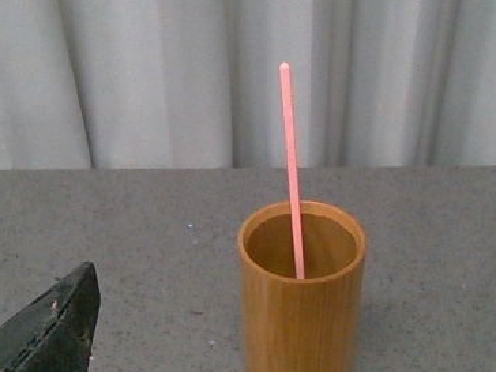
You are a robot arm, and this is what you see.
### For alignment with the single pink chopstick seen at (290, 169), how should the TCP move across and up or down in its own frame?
right by 0.7 centimetres, down by 12.8 centimetres

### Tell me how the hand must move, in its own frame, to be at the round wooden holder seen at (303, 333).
right by 1.4 centimetres, down by 19.8 centimetres, forward by 16.4 centimetres

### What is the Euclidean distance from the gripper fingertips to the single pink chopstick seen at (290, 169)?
about 27.7 centimetres

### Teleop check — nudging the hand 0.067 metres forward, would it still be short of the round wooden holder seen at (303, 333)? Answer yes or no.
yes

